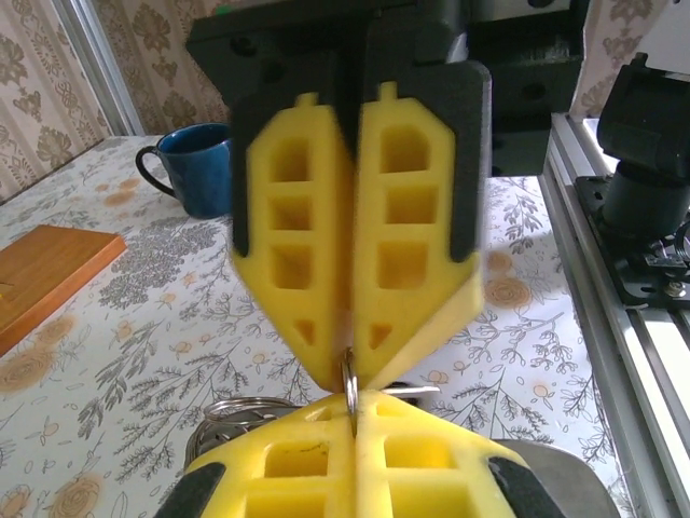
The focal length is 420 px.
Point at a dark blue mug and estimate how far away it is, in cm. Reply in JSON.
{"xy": [192, 153], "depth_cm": 43.4}
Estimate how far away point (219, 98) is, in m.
0.733
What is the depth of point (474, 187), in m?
0.082
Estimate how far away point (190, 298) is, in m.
0.386
